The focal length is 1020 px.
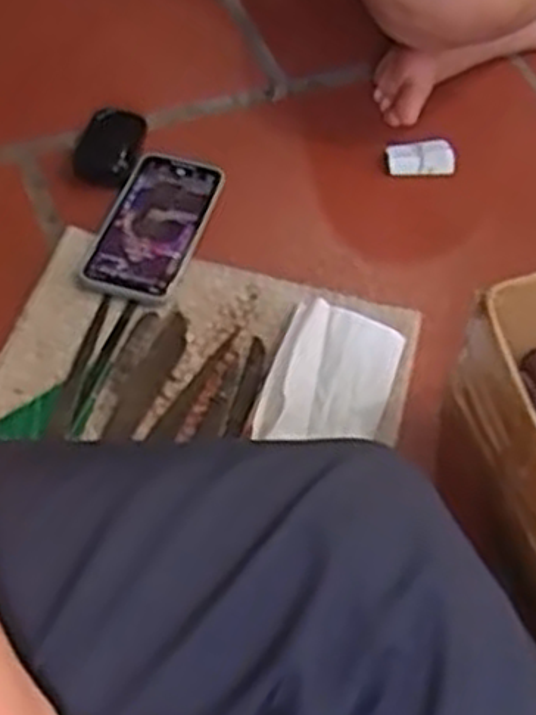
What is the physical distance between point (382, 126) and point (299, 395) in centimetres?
30.8

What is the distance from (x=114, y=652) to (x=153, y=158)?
20.99 inches

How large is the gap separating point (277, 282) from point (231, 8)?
35.5 centimetres

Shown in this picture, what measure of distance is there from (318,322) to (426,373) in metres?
0.10

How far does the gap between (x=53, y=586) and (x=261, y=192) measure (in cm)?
50.5

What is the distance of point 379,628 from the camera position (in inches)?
18.71

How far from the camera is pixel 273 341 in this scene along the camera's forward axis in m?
0.81

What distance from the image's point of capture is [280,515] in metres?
0.47

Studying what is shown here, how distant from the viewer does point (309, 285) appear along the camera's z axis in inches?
33.26

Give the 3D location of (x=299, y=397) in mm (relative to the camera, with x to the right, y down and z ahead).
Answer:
(24, 28, 761)

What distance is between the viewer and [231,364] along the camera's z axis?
793 mm

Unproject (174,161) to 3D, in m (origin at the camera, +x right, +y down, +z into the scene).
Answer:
(-0.082, -0.174, 0.895)

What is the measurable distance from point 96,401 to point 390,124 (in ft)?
1.24

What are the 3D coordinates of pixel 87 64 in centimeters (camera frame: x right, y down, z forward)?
(-17.4, -28.3, 97.1)

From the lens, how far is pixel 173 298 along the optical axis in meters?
0.82

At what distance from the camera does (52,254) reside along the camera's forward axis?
0.84 m

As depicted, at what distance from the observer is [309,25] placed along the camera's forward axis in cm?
108.5

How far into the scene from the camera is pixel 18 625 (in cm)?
45.7
